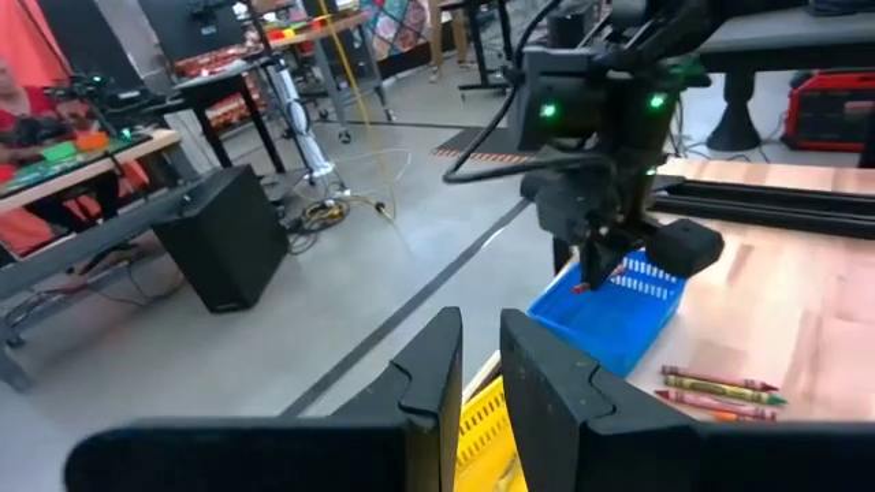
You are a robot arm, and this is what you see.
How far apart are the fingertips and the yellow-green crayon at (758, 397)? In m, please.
0.397
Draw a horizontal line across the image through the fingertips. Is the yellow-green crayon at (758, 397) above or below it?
below
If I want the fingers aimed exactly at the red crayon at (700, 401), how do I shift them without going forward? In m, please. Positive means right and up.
0.222, -0.207
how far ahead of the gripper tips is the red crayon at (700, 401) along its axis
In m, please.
0.229
